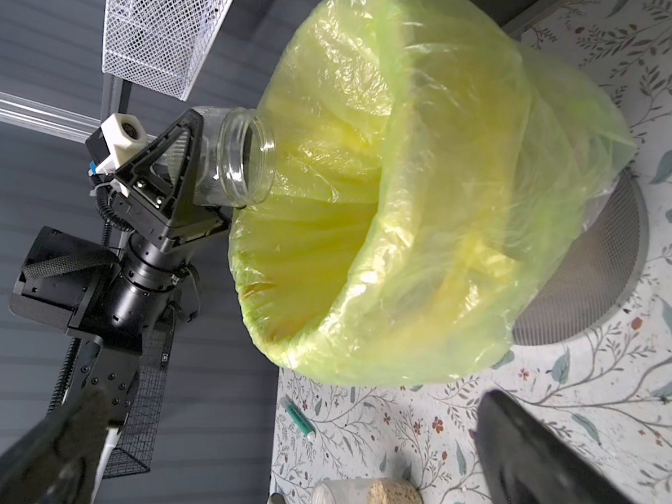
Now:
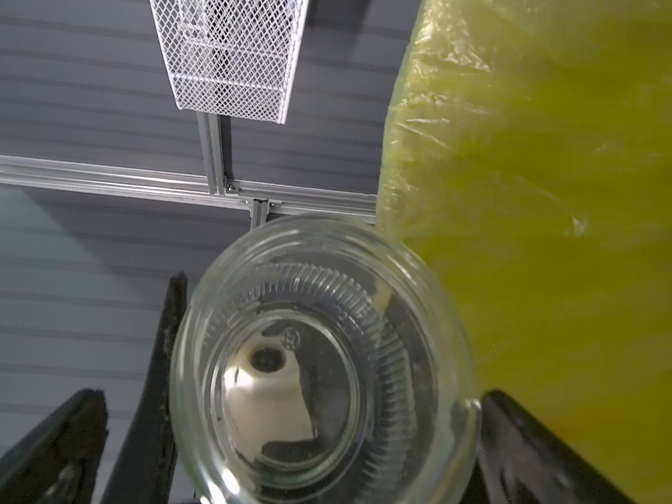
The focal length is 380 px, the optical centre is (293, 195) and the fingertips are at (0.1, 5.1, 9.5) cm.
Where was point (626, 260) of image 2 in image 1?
[350, 216]
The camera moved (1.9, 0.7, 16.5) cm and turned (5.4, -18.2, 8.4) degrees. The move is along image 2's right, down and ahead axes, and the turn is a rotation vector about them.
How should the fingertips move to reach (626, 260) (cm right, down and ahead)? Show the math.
Same point in image 1: (350, 216)
Lens distortion: small
With the camera's turn undone = (350, 216) rotated by (-5.4, 18.2, -8.4) degrees = (491, 237)
Shift in x = 491 - 626 = -135 px
Pixels from centre = 491 - 293 = 198 px
Depth = (focal length * move right - pixels from centre * move ahead) / shift = (380 * 1.9 - 198 * 16.5) / (-135) = (722 - 3267) / (-135) = -2545 / (-135) = 18.9 cm
Right of the camera ≈ 16.6 cm
Down from the camera ≈ 3.0 cm
Offset = (right, down, depth) - fingertips = (16.6, 3.0, 18.9) - (0.1, 5.1, 9.5) = (16.5, -2.1, 9.4) cm
Is that point where the fingertips would close? no
